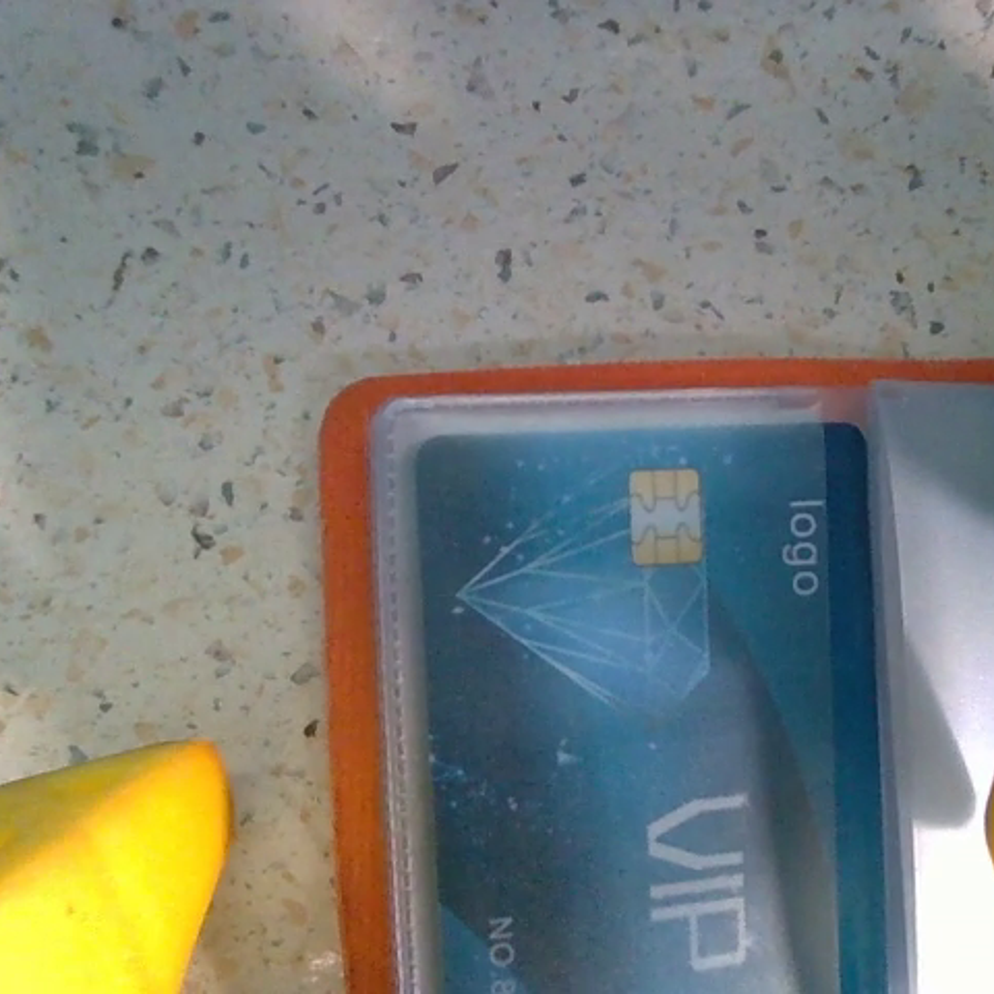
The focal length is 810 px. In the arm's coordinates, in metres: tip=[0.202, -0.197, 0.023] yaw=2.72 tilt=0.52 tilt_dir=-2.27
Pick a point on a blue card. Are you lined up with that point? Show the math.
Blue card: pixel (651, 616)
Where the gripper would land: (591, 762)
Error right in the picture ≈ 0.008 m
Error up in the picture ≈ 0.019 m
Picture right, in the arm's axes = (cos(yaw), sin(yaw)) = (cos(2.72), sin(2.72)) = (-0.912, 0.409)
Picture up, in the arm's axes = (-sin(yaw), cos(yaw)) = (-0.409, -0.912)
Move = error right × picture right + error up × picture up = 0.008 × (-0.912, 0.409) + 0.019 × (-0.409, -0.912) = (-0.015, -0.014) m
Target = tip + move = (0.202, -0.197) + (-0.015, -0.014) = (0.187, -0.211) m
Distance to move = √((-0.015)² + (-0.014)²) = 0.021 m
Lined up (within 0.02 m)? 0.021 ≥ 0.02, so no
